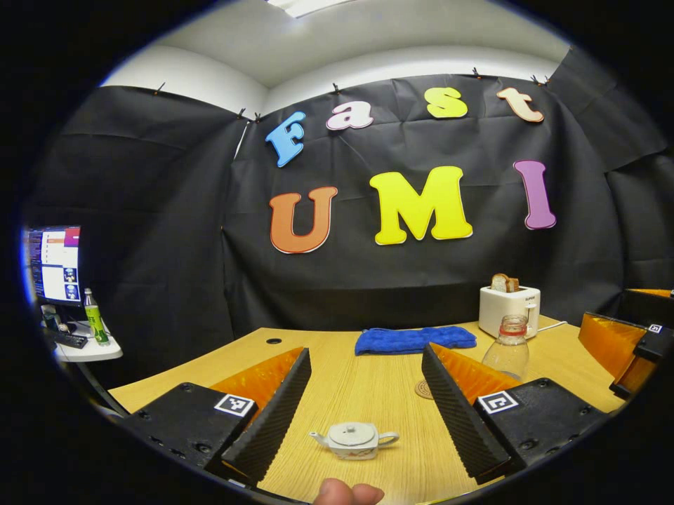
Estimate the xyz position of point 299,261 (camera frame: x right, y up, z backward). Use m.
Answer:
(-0.144, -0.037, -0.845)

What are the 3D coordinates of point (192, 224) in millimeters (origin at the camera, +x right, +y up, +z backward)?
(-636, 139, -828)

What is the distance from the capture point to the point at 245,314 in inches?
36.43

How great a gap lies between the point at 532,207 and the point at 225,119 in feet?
5.166

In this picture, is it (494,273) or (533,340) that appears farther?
(494,273)

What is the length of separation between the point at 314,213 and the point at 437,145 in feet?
1.869

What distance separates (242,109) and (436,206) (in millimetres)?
1370

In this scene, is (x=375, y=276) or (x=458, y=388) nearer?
(x=458, y=388)

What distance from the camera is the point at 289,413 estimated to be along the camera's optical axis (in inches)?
3.37

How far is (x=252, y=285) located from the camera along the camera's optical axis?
0.920 m

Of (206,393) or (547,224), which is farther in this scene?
(547,224)

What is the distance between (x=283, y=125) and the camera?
39.40 inches

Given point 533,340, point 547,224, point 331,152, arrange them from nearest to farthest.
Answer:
point 533,340 → point 547,224 → point 331,152

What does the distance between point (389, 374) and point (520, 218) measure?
0.689 meters

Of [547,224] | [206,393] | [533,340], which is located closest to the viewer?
[206,393]

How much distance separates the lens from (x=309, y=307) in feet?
2.666

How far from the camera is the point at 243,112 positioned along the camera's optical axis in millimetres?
1086

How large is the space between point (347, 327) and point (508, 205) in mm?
756

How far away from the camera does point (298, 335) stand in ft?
2.358

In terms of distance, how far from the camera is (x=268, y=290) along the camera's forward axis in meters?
0.874

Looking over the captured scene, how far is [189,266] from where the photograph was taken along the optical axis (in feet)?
2.599

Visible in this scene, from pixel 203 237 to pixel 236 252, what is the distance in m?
0.178

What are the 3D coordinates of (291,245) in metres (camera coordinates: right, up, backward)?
(-0.183, 0.033, -0.875)
